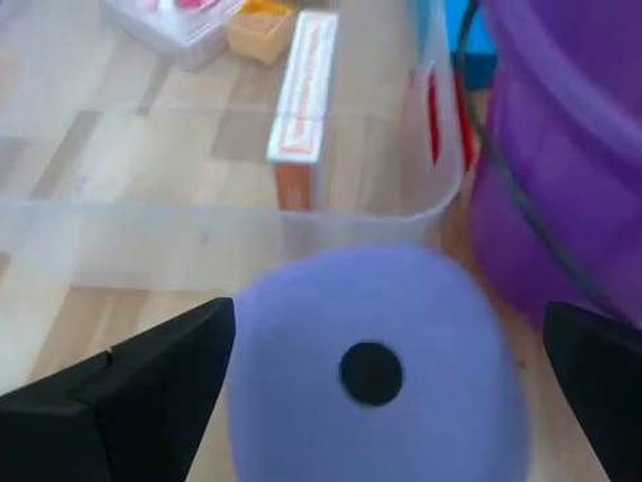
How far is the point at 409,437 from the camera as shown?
104 millimetres

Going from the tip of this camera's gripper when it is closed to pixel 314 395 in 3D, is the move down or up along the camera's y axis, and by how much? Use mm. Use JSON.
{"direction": "down", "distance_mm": 20}

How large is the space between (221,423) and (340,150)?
156mm

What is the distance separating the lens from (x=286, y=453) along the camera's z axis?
0.104 meters

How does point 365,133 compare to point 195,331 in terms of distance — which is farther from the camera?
point 365,133

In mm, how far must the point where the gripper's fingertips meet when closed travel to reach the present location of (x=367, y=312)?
14

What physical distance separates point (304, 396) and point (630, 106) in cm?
20.8

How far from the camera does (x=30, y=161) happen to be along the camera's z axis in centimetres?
25.5

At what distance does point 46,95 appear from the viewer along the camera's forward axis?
281 mm

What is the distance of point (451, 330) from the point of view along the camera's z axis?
0.118 metres

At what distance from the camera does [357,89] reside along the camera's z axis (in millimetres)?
279

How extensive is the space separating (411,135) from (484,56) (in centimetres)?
6.9

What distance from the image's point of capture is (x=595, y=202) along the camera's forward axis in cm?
9.7

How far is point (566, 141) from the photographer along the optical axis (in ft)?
0.305

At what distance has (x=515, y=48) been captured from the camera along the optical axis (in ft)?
0.316

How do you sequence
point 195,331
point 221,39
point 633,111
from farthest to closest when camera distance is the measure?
1. point 221,39
2. point 633,111
3. point 195,331

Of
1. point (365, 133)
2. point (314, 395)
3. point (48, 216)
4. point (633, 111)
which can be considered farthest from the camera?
point (365, 133)

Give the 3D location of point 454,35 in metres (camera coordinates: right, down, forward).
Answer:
(0.081, -0.124, 0.258)

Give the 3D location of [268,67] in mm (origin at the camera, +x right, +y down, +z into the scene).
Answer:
(-34, -114, 290)

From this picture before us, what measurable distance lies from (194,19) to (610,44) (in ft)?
0.781

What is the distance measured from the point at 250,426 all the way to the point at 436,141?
12.8 cm

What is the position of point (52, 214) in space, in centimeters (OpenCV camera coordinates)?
(-8.7, -0.8, 14.8)

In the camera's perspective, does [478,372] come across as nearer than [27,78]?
Yes

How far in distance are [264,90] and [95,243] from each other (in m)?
0.154

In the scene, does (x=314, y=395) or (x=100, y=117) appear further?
(x=100, y=117)

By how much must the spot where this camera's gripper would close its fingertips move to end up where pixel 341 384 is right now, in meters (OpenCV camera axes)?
(-0.013, 0.018, 0.003)

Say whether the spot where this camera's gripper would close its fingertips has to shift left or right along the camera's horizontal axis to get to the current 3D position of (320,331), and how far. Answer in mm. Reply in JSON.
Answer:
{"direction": "left", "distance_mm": 18}
